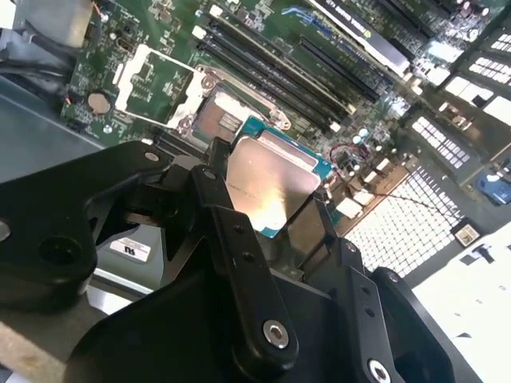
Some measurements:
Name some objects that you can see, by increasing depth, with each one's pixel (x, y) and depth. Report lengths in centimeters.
black RAM module: [306, 45]; 26.3 cm
green motherboard: [167, 27]; 26.4 cm

